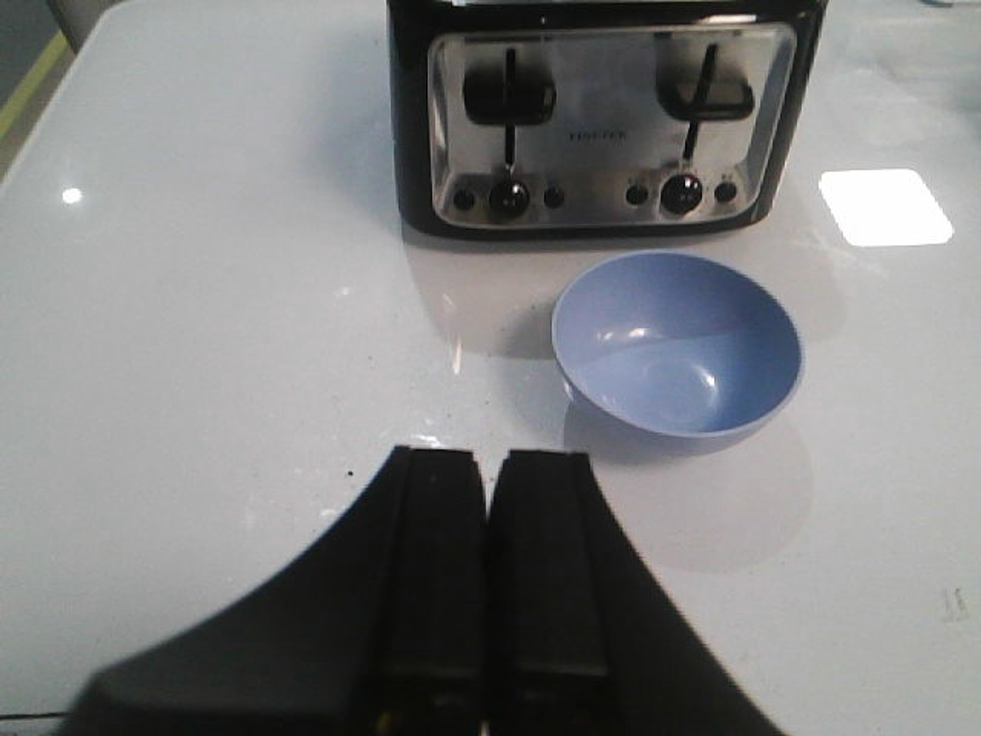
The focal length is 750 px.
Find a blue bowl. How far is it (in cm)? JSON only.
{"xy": [678, 350], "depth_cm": 46.5}
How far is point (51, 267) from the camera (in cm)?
52.7
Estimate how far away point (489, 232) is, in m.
0.515
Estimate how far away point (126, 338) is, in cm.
48.4
